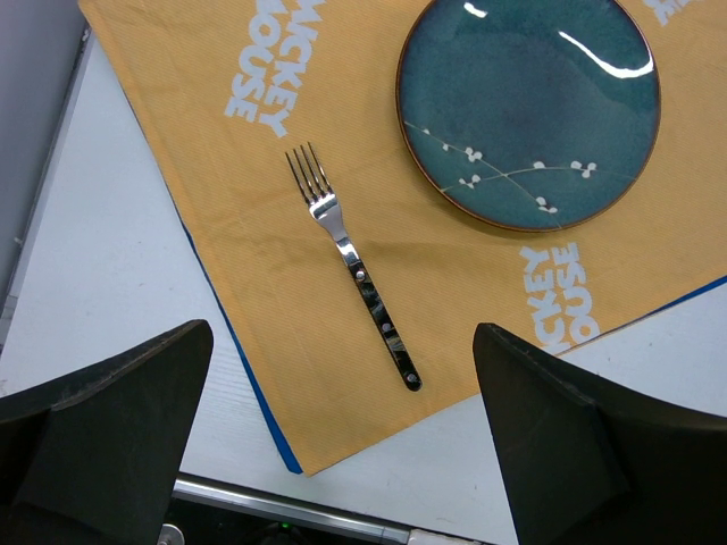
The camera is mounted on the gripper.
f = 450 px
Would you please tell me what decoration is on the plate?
Thin branches with small white blossoms or buds

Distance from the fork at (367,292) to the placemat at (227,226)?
4.8 in

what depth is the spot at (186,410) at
5.1 in

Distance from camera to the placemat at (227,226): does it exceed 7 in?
Yes

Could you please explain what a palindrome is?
A palindrome is a word or phrase that reads the same forwards and backwards, such as "level".

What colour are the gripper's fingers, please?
Black

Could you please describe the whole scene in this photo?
A yellow-orange cloth or mat with printed lettering lies on a white surface, with a glazed plate and a dark-handled fork resting on it. Two black gripper fingers reach in from the lower left and lower right. A grey surface is visible at the left, and a metallic edge runs along the bottom.

